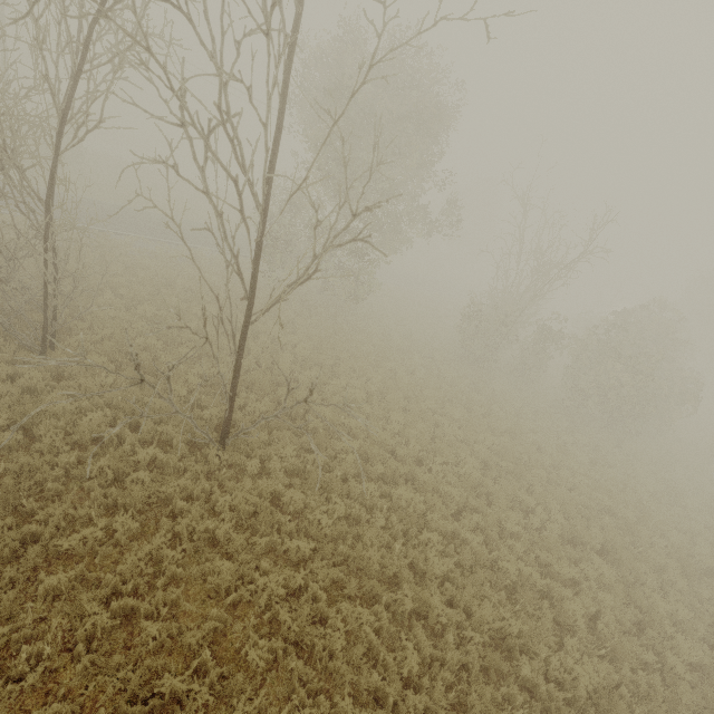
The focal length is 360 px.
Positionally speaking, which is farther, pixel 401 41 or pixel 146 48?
pixel 401 41

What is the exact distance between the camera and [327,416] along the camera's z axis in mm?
11711

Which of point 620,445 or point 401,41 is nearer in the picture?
point 401,41

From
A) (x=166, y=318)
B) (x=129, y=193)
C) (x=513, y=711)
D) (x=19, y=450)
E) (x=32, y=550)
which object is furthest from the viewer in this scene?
(x=129, y=193)

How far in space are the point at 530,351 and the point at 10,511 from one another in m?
21.7

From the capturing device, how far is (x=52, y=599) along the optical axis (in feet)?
18.2

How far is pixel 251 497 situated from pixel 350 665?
3.76 metres

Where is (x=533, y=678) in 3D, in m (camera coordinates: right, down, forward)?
(3.34, 6.07, 6.74)

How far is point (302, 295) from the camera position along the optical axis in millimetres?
20609

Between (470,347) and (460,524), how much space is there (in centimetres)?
1260

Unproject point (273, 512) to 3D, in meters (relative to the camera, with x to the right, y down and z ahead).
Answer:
(-1.86, 3.48, 7.98)

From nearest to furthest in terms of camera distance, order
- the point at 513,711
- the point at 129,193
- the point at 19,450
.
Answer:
the point at 513,711 < the point at 19,450 < the point at 129,193

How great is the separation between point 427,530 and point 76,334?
12.0 metres

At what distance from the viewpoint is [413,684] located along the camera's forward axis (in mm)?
6207

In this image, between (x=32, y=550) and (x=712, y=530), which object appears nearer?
(x=32, y=550)

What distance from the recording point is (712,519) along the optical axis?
14648mm

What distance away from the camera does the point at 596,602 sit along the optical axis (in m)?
8.89

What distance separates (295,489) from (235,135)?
301 inches

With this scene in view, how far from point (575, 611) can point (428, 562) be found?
11.7ft

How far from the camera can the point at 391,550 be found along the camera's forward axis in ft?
27.5
